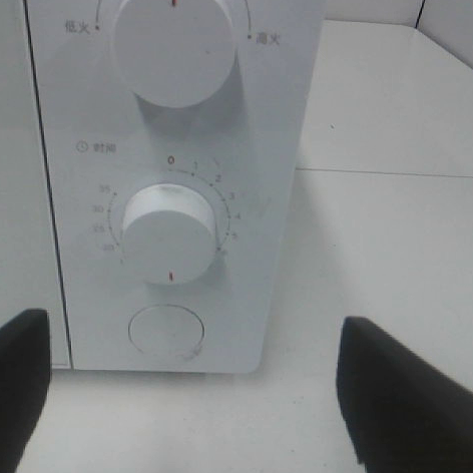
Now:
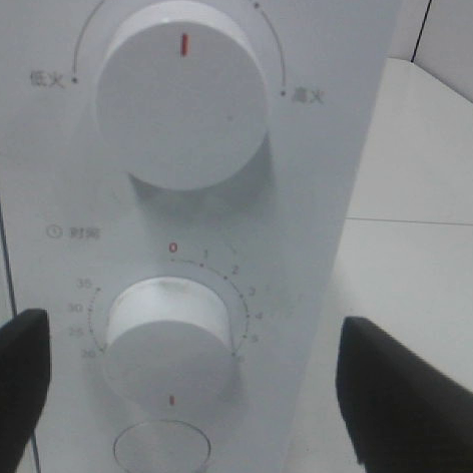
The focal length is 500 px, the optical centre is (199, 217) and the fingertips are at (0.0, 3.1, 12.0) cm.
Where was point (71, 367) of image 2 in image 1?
[95, 258]
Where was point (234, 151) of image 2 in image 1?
[211, 79]
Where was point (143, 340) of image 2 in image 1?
[148, 227]
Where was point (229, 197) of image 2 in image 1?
[212, 120]
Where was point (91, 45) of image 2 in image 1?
[109, 0]
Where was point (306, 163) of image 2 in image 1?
[268, 93]
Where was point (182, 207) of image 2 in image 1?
[177, 128]
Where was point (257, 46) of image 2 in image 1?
[228, 0]
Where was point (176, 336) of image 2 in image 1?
[173, 224]
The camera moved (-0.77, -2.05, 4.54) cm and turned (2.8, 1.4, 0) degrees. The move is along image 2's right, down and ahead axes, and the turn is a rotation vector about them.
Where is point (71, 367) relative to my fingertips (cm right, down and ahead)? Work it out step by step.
In image 1: (95, 258)
Lens distortion: small
Without the rotation = (95, 258) rotated by (-2.8, -1.4, 0) degrees = (82, 283)
Disparity in y = 283 - 367 = -84 px
Pixels from centre = 283 - 217 = 66 px
Depth = (focal length × move down - pixels from centre × move ahead) / disparity = (500 × (-2.05) - 66 × 4.54) / (-84) = (-1025 - 299.64) / (-84) = -1324.64 / (-84) = 15.8 cm
Right of the camera = (x - centre x) × depth / focal length = (71 - 199) × 15.8 / 500 = -4.0 cm
Down from the camera = (y - centre y) × depth / focal length = (367 - 217) × 15.8 / 500 = 4.7 cm
From the fingertips = (right, down, depth) - fingertips = (-4.0, 4.7, 15.8) - (0.0, 3.1, 12.0) = (-4.0, 1.6, 3.8) cm
Between the fingers? no
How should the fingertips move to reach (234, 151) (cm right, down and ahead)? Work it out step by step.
In image 1: (211, 79)
Lens distortion: small
Without the rotation = (211, 79) rotated by (-2.8, -1.4, 0) degrees = (199, 105)
Disparity in y = 105 - 151 = -46 px
Pixels from centre = 105 - 217 = -112 px
Depth = (focal length × move down - pixels from centre × move ahead) / disparity = (500 × (-2.05) - (-112) × 4.54) / (-46) = (-1025 - (-508.48)) / (-46) = -516.52 / (-46) = 11.2 cm
Right of the camera = (x - centre x) × depth / focal length = (234 - 199) × 11.2 / 500 = 0.8 cm
Down from the camera = (y - centre y) × depth / focal length = (151 - 217) × 11.2 / 500 = -1.5 cm
From the fingertips = (right, down, depth) - fingertips = (0.8, -1.5, 11.2) - (0.0, 3.1, 12.0) = (0.8, -4.6, -0.8) cm
Between the fingers? no
